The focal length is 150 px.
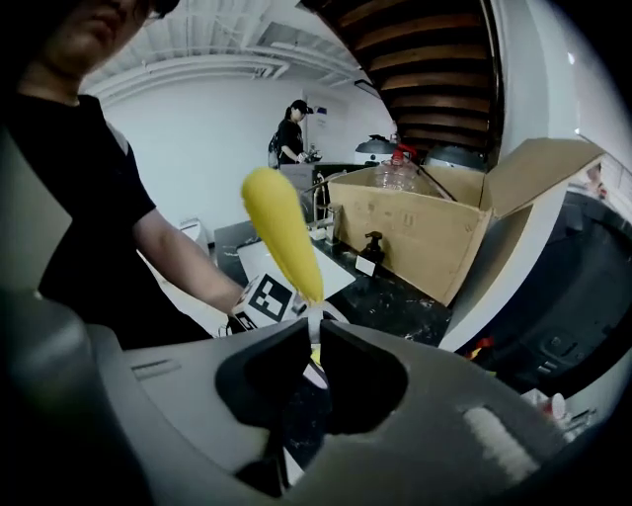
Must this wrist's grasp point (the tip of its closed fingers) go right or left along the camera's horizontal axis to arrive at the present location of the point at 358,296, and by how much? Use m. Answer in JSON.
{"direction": "right", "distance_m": 0.126}

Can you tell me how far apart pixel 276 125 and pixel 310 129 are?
0.632 metres

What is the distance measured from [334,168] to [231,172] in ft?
5.941

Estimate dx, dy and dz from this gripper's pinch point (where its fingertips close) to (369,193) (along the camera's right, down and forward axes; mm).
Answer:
(163, -212, 299)

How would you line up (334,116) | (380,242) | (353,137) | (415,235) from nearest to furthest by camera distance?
(415,235), (380,242), (334,116), (353,137)

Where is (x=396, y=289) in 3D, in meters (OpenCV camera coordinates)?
(0.242, 0.124, 0.409)

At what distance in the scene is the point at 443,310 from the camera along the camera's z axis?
324mm

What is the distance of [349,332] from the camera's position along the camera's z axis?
8.4 centimetres

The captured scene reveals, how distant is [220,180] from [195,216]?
26.62 inches

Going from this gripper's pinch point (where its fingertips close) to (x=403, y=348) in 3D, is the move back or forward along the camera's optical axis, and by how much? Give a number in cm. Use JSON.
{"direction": "back", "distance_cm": 4.9}

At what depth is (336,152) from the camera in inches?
106.49

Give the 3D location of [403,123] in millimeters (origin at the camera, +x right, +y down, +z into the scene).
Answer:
(1163, -1667, 1467)

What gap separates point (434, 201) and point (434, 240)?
9.6cm

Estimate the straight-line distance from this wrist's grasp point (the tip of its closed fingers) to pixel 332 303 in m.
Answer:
0.291

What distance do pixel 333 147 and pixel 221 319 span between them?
10.703 ft

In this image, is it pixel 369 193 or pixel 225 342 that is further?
pixel 369 193

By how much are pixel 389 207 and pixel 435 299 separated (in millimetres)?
308

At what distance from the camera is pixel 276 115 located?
1817mm

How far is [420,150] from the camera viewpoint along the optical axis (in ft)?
5.436

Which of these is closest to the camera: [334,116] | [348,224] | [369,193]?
[369,193]

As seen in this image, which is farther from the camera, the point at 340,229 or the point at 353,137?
the point at 353,137

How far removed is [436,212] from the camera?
26.7 cm

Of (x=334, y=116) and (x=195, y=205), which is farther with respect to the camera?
(x=334, y=116)

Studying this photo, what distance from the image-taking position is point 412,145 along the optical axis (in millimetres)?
1707

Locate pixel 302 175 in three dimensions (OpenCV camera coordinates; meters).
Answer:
(-0.089, -0.473, 0.913)

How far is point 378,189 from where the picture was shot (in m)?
0.375

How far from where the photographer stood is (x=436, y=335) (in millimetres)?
270
